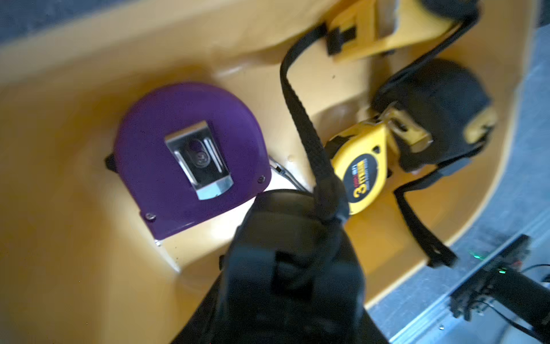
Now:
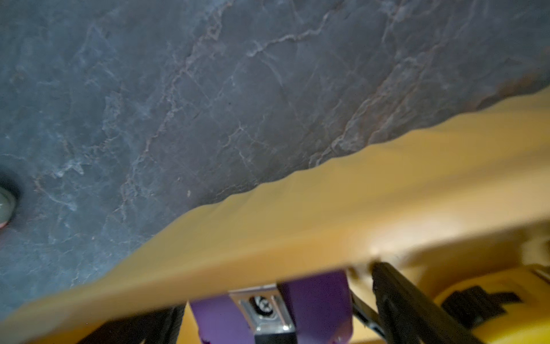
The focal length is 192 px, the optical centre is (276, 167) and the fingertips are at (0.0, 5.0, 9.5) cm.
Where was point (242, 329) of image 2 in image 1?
[185, 189]
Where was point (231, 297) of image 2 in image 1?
[167, 147]
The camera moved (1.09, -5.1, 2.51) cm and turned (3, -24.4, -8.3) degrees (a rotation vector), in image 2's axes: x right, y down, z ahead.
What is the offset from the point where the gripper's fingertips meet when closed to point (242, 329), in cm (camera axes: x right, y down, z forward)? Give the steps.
Same point in image 1: (185, 189)
Lens distortion: small
With the camera's turn undone = (185, 189) rotated by (-3, 24.4, 8.3) degrees = (270, 190)
Disparity in y = 190 - 329 = -139 px
Pixels from centre = 190 - 167 = 23 px
Depth = (focal length × move down - pixels from centre × move ahead) / disparity = (192 × (-5.1) - 23 × 2.51) / (-139) = (-979.2 - 57.73) / (-139) = -1036.93 / (-139) = 7.5 cm
Right of the camera ≈ -1.3 cm
Down from the camera ≈ 5.9 cm
Offset = (right, down, depth) - fingertips = (-1.3, 5.9, 7.5) - (0.0, 5.0, 9.5) = (-1.3, 0.9, -2.0) cm
Between the fingers? yes
